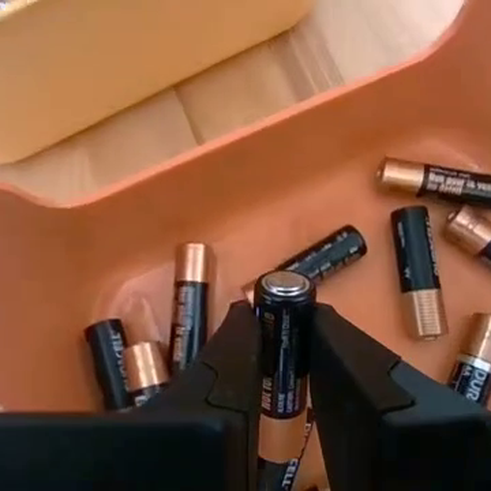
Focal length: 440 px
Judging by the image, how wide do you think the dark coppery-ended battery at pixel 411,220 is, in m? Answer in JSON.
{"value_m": 0.013}
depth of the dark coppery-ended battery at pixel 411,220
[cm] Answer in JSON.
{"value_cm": 16.2}
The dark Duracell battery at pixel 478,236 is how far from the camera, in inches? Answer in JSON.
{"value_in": 6.3}
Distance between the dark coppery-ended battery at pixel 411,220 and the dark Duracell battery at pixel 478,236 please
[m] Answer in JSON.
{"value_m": 0.025}
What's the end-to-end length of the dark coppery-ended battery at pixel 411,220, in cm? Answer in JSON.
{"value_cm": 4.8}
